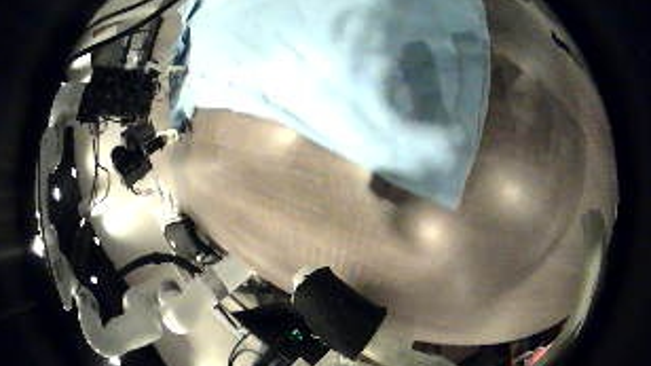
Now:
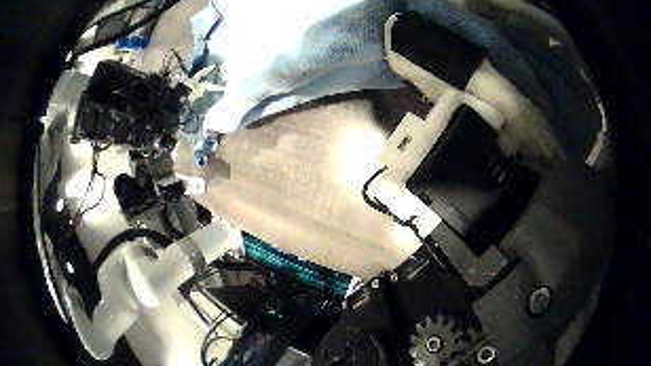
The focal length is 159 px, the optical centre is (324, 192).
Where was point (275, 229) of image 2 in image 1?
[283, 278]
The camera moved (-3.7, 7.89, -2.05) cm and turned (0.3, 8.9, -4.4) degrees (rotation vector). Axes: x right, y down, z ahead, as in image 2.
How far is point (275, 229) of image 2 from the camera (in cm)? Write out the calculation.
In image 1: (283, 278)
Lens distortion: too large to triangulate
Depth ≈ 24.9 cm
